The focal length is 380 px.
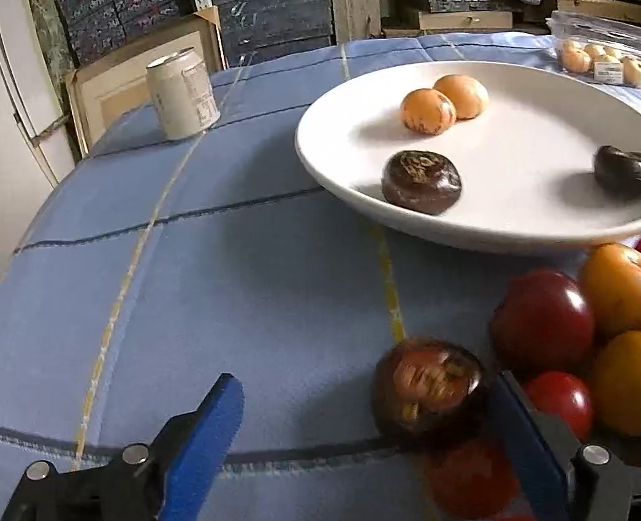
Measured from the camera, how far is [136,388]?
0.16 meters

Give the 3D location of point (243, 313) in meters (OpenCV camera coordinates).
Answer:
(-0.037, 0.025, 0.178)

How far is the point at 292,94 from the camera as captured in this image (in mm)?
392

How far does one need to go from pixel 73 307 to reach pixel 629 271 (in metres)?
0.30

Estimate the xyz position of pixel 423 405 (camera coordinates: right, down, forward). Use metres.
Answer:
(0.031, 0.045, 0.109)

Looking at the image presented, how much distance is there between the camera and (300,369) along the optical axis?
150mm

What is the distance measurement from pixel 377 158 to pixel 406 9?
123.5cm

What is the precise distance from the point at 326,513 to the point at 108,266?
20.8cm

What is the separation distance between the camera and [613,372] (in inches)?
3.50

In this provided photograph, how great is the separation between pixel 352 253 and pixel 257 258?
0.05 meters

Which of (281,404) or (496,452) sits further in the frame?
(281,404)

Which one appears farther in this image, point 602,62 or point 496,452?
point 602,62

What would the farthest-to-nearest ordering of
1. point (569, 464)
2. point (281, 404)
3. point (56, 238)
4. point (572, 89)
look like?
point (56, 238) → point (572, 89) → point (281, 404) → point (569, 464)

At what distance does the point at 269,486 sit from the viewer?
0.12 meters

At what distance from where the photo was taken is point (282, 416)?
13.7 centimetres

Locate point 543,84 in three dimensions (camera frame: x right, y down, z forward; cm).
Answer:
(19.0, -15.9, 26.3)

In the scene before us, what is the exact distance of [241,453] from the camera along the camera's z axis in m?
0.13

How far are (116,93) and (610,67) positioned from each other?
140.0 cm

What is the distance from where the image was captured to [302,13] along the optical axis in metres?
1.09

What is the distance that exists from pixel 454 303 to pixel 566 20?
482 millimetres

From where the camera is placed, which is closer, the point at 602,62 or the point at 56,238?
the point at 56,238

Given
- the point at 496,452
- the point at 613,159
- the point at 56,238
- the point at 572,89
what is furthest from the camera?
the point at 56,238

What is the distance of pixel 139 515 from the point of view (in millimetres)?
52
